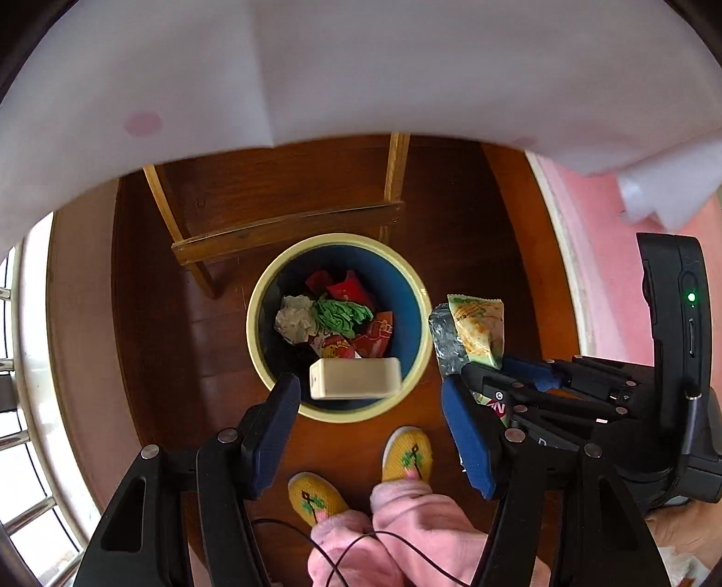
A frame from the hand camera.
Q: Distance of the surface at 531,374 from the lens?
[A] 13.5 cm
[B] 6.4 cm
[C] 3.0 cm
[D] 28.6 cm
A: A
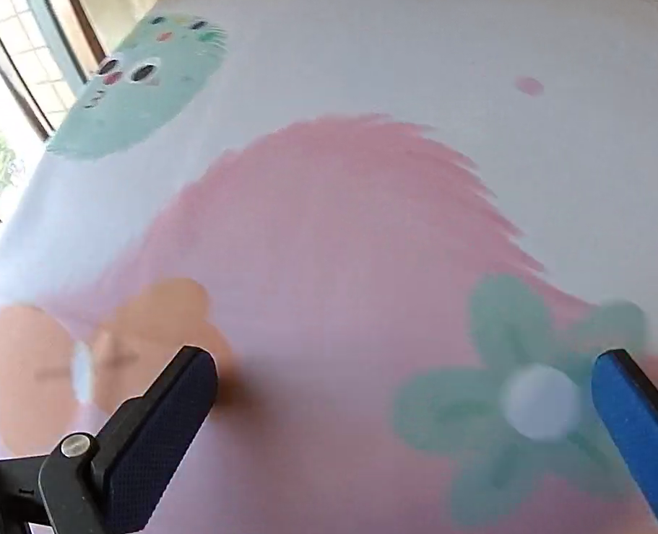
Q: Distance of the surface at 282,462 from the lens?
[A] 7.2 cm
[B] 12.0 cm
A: B
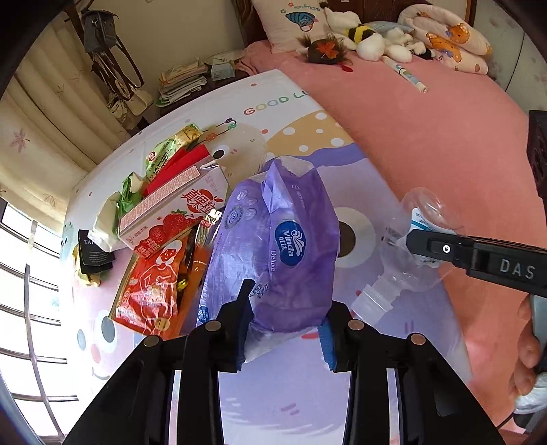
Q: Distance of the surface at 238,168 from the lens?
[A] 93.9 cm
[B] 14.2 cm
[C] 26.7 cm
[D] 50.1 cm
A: C
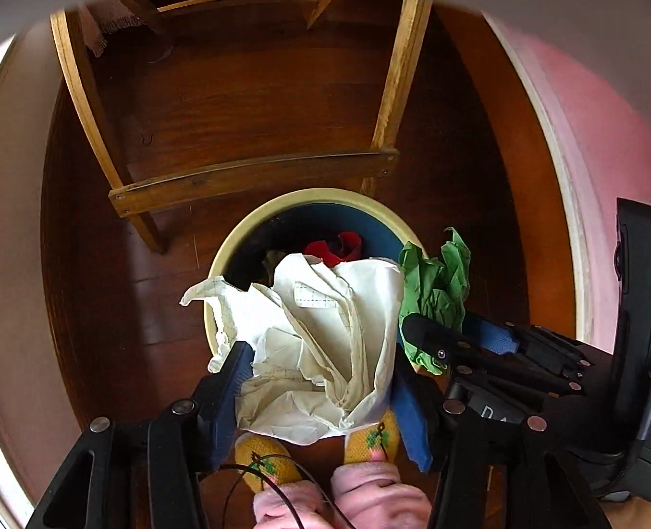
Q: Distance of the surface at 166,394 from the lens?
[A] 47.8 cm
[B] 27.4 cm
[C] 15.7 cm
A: A
